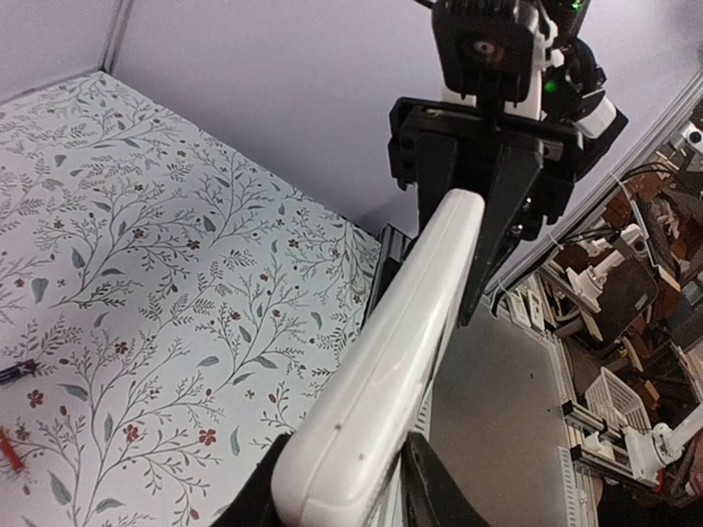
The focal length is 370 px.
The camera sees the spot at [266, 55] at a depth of 61 cm.
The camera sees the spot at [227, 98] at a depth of 67 cm.
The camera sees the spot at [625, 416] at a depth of 103 cm.
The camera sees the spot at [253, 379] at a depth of 38 cm.
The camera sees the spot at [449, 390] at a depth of 53 cm.
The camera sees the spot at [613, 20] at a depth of 45 cm.
